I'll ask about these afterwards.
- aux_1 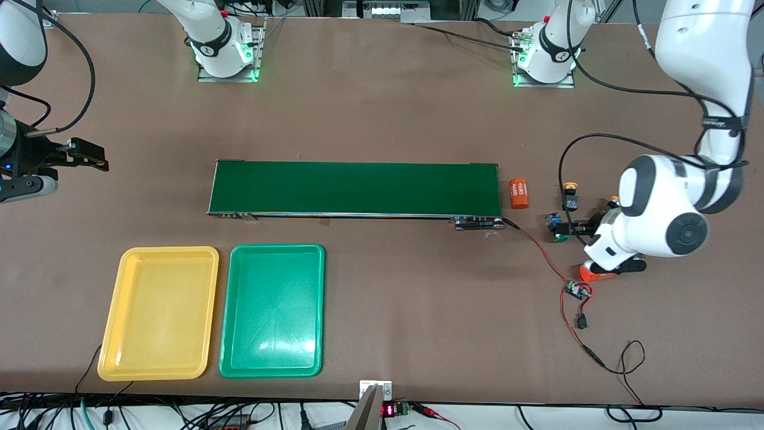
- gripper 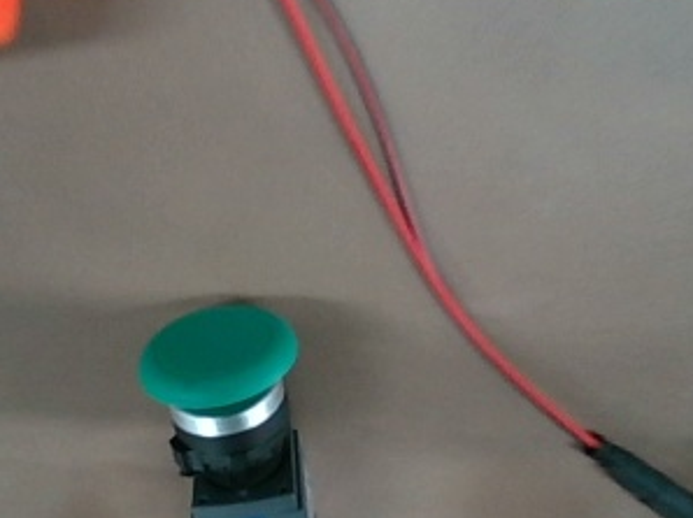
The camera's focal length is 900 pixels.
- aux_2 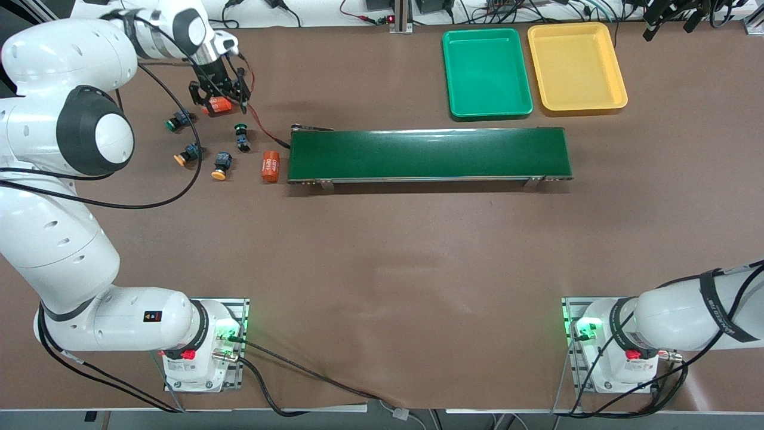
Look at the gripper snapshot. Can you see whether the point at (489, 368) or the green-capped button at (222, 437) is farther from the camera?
The point at (489, 368).

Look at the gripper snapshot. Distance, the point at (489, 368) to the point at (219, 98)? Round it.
Roughly 10 cm.

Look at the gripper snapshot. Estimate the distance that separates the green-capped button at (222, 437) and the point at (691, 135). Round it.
Roughly 14 cm.

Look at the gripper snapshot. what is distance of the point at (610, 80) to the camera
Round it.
Roughly 22 cm.

